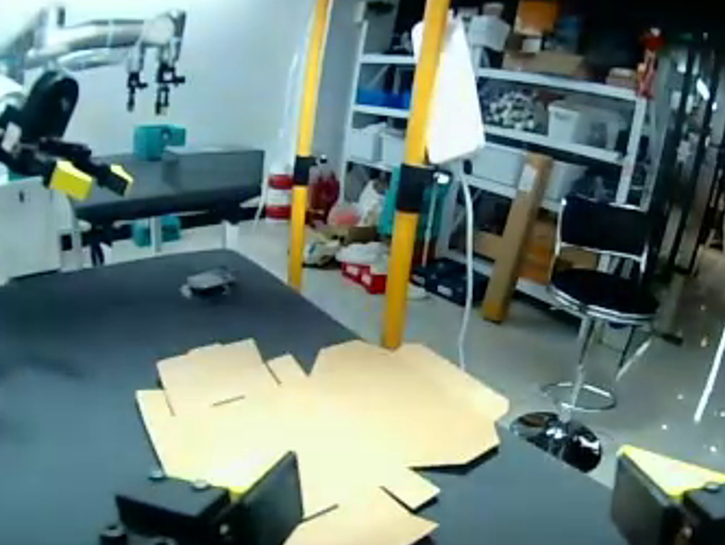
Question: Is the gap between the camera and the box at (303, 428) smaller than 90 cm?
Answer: yes

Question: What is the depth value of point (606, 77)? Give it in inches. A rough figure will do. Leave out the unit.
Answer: 82

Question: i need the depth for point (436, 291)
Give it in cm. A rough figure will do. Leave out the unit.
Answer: 277

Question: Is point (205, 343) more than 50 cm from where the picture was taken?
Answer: yes

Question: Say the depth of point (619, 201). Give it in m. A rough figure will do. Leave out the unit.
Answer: 2.07

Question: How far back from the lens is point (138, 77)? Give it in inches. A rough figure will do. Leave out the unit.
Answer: 75

